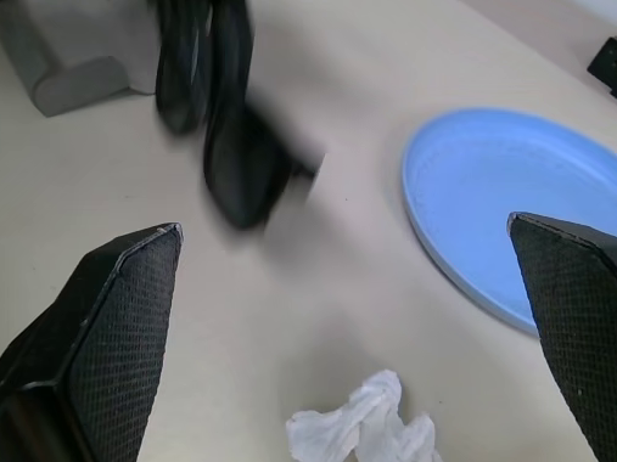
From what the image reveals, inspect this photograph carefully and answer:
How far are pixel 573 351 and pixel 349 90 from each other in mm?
334

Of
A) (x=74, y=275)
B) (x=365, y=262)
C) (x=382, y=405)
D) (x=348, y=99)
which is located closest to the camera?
(x=74, y=275)

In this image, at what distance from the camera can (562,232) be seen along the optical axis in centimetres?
8.5

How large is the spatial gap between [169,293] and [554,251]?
72mm

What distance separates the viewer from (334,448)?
0.201 metres

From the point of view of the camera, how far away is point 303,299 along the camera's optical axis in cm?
25.1

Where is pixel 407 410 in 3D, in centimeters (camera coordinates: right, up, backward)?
(4.5, -8.1, -22.2)

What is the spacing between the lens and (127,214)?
0.856 feet

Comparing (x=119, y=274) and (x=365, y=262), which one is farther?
(x=365, y=262)

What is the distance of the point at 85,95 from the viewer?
12.04 inches

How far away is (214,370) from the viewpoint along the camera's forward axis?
0.217 m

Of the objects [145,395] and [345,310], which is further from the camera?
[345,310]

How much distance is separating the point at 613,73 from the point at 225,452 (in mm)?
508

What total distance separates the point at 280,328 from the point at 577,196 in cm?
24.3

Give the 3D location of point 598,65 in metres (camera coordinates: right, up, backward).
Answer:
(0.300, 0.172, -0.494)

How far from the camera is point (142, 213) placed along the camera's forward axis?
26.4 cm

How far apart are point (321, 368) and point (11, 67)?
0.290m

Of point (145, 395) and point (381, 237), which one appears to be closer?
point (145, 395)

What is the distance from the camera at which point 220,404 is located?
20.8 centimetres

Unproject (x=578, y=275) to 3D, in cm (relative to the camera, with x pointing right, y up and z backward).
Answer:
(4.3, -0.7, -7.8)

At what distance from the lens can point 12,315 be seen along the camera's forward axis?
0.702 ft

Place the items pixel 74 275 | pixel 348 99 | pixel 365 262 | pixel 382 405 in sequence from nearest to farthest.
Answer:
pixel 74 275 → pixel 382 405 → pixel 365 262 → pixel 348 99

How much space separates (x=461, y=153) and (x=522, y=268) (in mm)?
267
